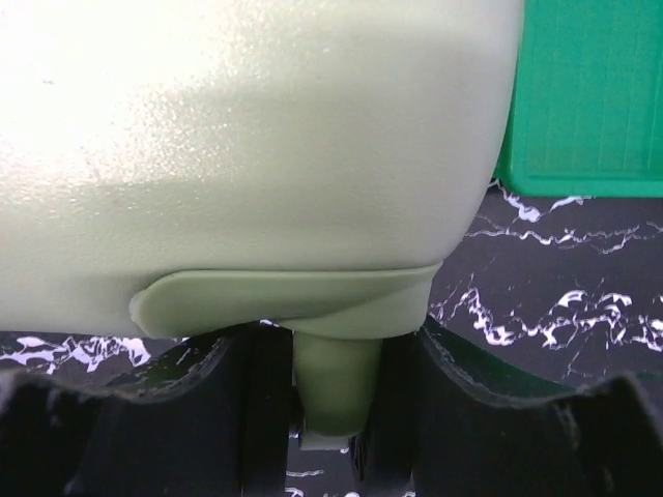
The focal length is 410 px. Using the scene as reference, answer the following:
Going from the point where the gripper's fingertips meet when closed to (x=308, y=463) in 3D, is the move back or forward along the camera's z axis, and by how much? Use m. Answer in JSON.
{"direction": "forward", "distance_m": 0.181}

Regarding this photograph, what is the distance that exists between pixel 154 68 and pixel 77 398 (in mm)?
56

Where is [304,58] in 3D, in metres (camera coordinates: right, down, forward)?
(-0.005, -0.034, 0.070)

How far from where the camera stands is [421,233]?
8.4 cm

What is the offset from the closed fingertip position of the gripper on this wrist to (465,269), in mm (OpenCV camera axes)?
(108, -6, 183)

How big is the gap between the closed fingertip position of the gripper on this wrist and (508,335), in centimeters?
25.7

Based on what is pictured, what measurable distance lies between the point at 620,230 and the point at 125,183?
0.407 meters

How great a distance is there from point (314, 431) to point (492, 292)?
0.269m

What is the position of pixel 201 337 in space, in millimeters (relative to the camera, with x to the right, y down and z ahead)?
(-33, 21, 100)

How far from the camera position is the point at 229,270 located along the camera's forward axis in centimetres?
8.3

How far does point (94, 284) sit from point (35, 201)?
0.019 meters

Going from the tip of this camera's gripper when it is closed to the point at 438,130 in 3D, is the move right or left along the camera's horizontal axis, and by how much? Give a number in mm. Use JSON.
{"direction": "right", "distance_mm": 22}

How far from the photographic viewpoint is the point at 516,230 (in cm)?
33.6

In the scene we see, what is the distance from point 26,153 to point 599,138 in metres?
0.392

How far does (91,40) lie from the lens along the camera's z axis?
0.216ft

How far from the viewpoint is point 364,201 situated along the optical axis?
80 mm

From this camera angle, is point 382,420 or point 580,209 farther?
point 580,209

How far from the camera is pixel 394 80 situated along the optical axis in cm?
7.3

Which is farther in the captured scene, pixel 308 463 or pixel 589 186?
pixel 308 463

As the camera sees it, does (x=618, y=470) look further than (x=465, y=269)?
No

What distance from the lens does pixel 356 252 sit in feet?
0.274

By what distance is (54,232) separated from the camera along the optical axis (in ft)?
0.253

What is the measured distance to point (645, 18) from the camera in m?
0.328

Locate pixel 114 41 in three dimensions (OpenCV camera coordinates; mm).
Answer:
(-37, -35, 66)

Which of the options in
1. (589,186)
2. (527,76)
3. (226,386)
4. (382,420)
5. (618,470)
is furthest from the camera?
(527,76)

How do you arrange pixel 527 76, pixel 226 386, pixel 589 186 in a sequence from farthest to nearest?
pixel 527 76, pixel 589 186, pixel 226 386

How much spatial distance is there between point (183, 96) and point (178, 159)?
0.011 metres
